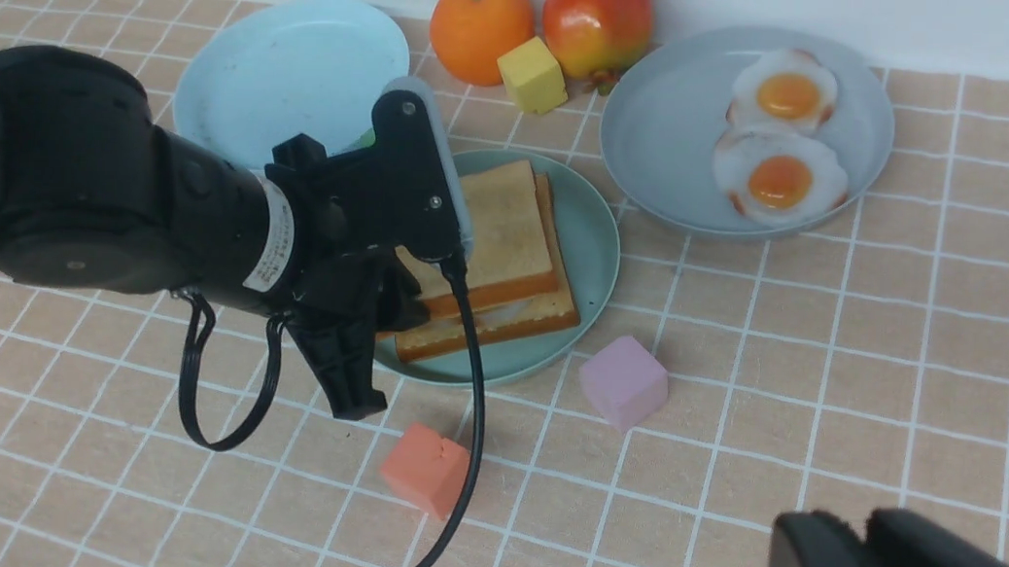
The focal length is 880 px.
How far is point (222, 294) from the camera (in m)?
0.366
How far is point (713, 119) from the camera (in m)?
0.612
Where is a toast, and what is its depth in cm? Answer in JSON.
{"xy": [541, 314], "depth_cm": 53.2}
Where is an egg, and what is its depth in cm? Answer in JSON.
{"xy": [783, 86], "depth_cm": 60.6}
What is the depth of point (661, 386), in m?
0.488
